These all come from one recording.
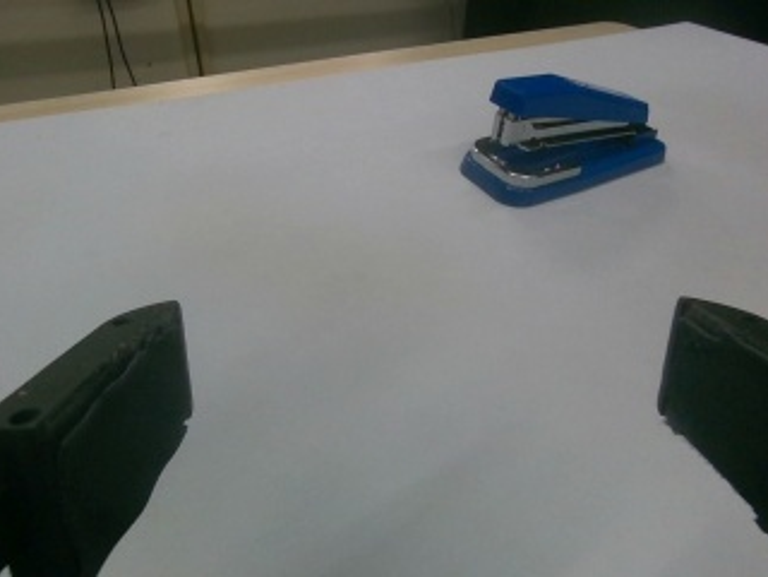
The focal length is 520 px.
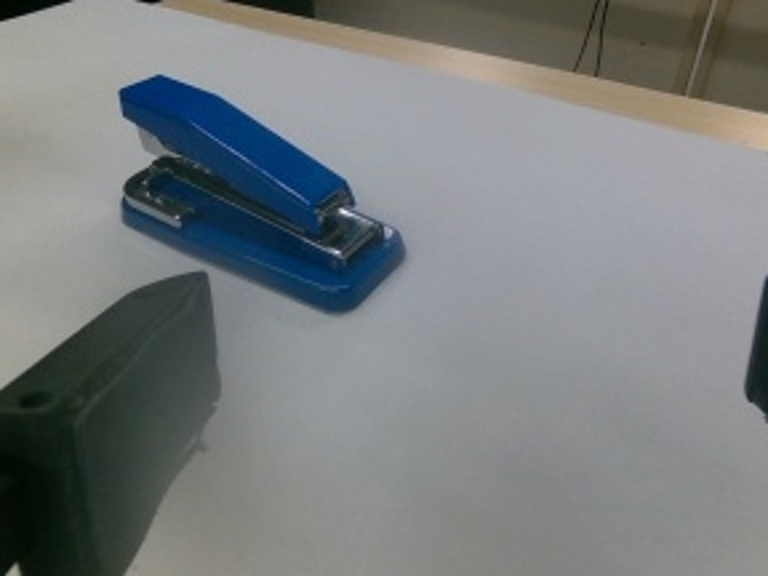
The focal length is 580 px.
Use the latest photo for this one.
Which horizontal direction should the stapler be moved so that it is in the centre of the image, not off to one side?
right
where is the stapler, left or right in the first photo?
right
